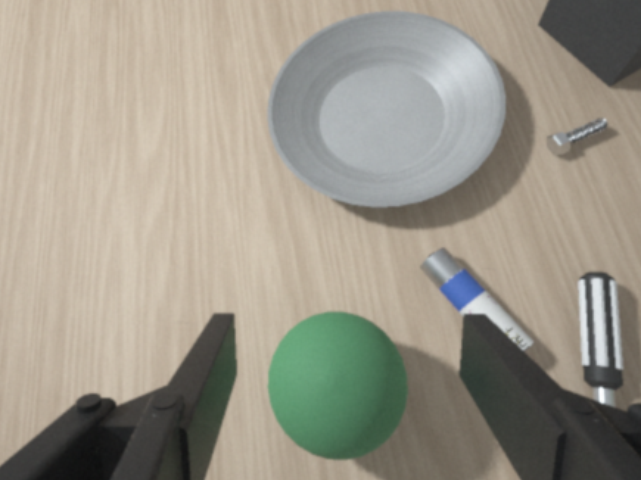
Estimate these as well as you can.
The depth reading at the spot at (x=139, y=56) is 35 cm.
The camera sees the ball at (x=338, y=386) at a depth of 19 cm.
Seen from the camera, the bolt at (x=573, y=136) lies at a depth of 27 cm.
